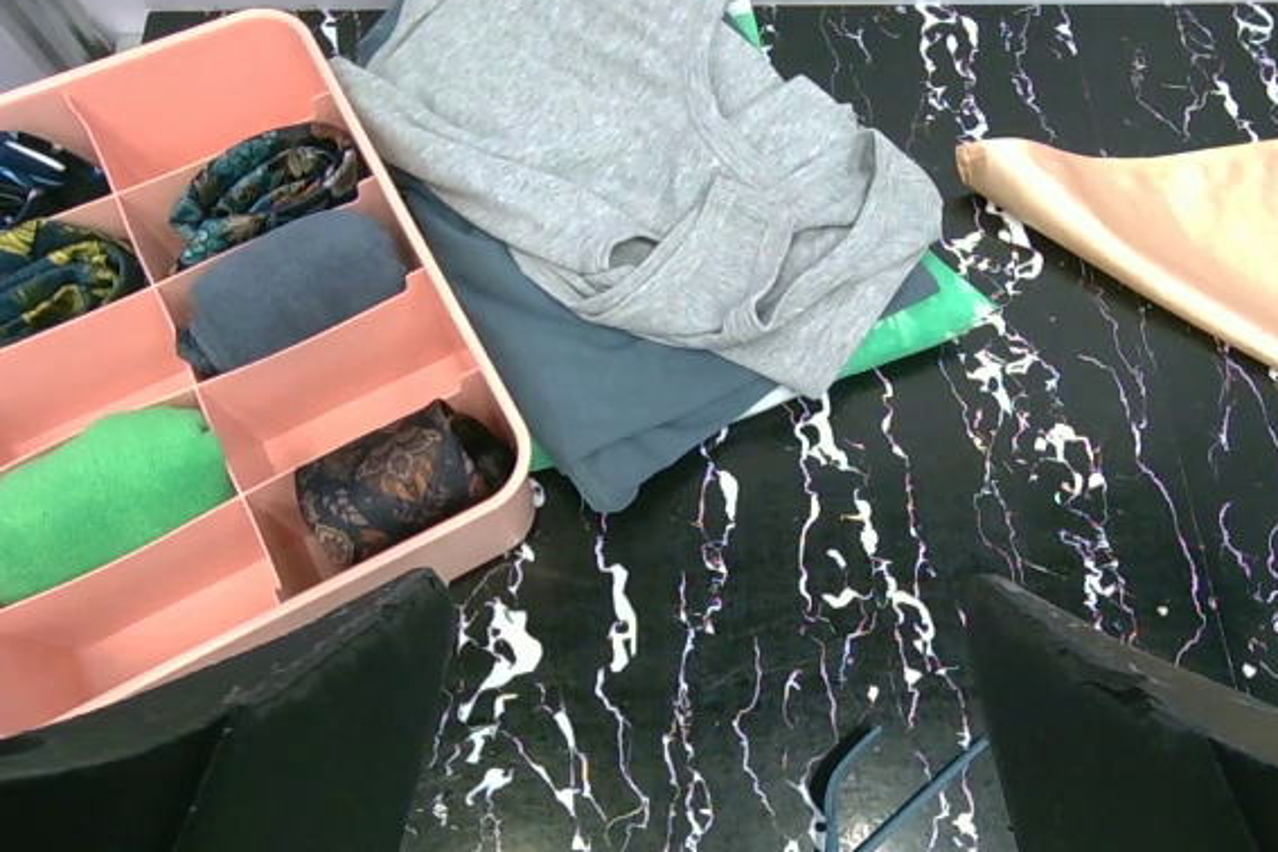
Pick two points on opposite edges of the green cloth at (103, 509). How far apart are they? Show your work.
Actual size: about 5.1 cm
Edge pixels: (70, 442), (125, 553)
Size in pixels = sqrt((125 - 70)^2 + (553 - 442)^2) = 124 px
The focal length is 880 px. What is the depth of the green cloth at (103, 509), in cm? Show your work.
Depth = focal length * actual size / size in pixels = 880 * 5.1 / 124 = 36.2 cm
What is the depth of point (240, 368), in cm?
39.1
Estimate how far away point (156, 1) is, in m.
0.55
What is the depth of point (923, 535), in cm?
44.9
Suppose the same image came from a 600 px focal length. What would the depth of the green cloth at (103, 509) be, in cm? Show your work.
Depth = focal length * actual size / size in pixels = 600 * 5.1 / 124 = 24.7 cm
